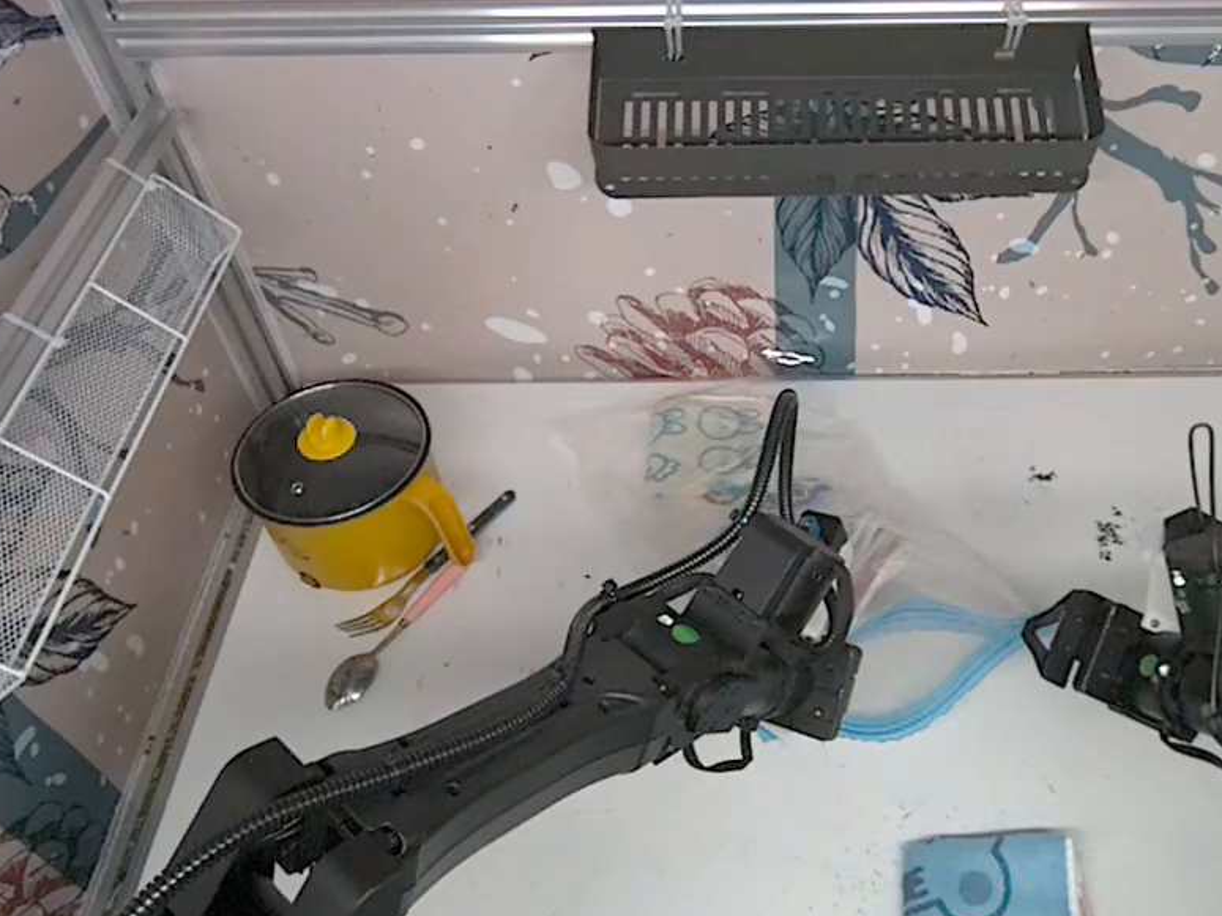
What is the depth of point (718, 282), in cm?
118.6
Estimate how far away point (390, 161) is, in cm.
107.8
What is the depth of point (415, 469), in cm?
100.0
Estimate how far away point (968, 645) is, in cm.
94.2
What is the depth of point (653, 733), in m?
0.588
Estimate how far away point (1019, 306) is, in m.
1.214
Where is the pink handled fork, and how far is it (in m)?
(365, 653), 1.013 m
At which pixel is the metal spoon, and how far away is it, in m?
(352, 678), 1.009 m
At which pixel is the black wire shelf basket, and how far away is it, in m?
(683, 111), 0.956 m
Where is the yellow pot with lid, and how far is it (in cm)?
(346, 489), 98.3 cm
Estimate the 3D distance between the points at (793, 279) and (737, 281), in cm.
5.9
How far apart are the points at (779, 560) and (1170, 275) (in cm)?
70.5
